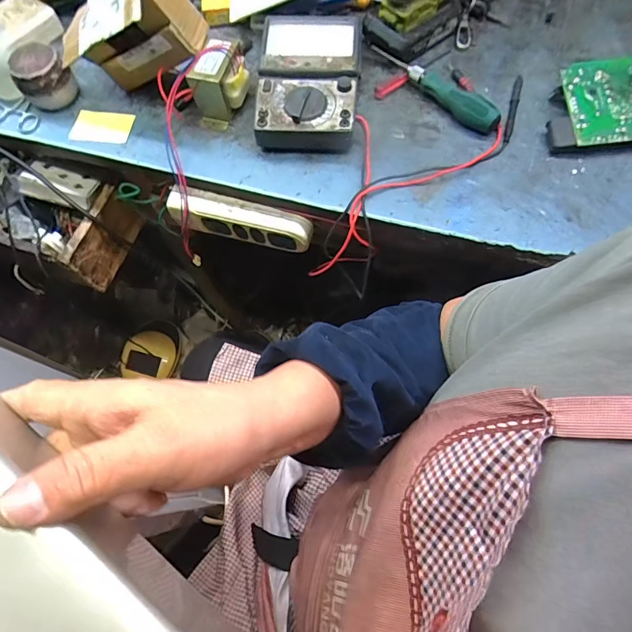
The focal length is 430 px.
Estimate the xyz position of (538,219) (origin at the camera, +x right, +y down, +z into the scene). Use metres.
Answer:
(0.230, -0.100, 0.446)

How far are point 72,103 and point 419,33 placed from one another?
1.430ft

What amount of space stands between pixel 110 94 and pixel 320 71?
0.271 meters

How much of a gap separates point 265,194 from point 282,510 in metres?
0.364

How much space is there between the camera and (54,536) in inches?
7.06

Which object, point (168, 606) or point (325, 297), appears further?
point (325, 297)

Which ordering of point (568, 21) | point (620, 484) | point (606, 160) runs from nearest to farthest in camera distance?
1. point (620, 484)
2. point (606, 160)
3. point (568, 21)

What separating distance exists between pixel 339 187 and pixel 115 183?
32.9 cm

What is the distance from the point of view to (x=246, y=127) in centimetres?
49.7

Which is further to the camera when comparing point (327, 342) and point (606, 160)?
point (606, 160)

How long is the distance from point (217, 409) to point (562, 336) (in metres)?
0.193

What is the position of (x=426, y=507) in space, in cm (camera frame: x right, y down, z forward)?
(6.8, 11.7, 26.4)

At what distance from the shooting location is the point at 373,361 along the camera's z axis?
311 mm

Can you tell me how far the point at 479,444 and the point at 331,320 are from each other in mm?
961

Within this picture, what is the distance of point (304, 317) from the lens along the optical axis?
117.4 cm

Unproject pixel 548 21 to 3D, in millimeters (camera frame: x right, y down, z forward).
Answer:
(310, -392, 574)

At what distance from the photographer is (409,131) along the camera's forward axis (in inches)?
19.32

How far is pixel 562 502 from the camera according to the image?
20.4 centimetres

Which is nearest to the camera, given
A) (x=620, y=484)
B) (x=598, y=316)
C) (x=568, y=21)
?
(x=620, y=484)

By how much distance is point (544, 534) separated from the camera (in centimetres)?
20.5

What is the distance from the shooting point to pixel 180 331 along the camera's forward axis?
1.134m

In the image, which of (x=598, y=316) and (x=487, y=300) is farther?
(x=487, y=300)

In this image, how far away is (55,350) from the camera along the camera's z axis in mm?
1157
